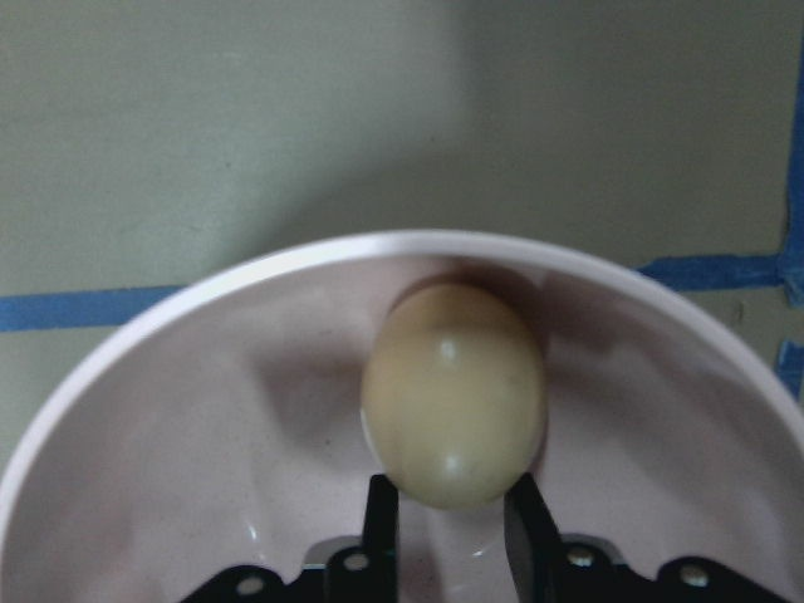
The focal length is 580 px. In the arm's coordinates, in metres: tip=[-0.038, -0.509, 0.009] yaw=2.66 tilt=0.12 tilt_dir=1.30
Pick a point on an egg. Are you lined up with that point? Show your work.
Egg: pixel (454, 402)
Where the gripper would land: (449, 508)
Offset right in the image ≈ -0.002 m
Offset up in the image ≈ 0.042 m
Image right, in the arm's axes = (cos(yaw), sin(yaw)) = (cos(2.66), sin(2.66)) = (-0.886, 0.463)
Image up, in the arm's axes = (-sin(yaw), cos(yaw)) = (-0.463, -0.886)
Move = offset right × image right + offset up × image up = -0.002 × (-0.886, 0.463) + 0.042 × (-0.463, -0.886) = (-0.018, -0.038) m
Goal = tip + move = (-0.038, -0.509) + (-0.018, -0.038) = (-0.056, -0.547) m
Distance to move = √((-0.018)² + (-0.038)²) = 0.042 m
Lined up (within 0.02 m)? 0.042 ≥ 0.02, so no
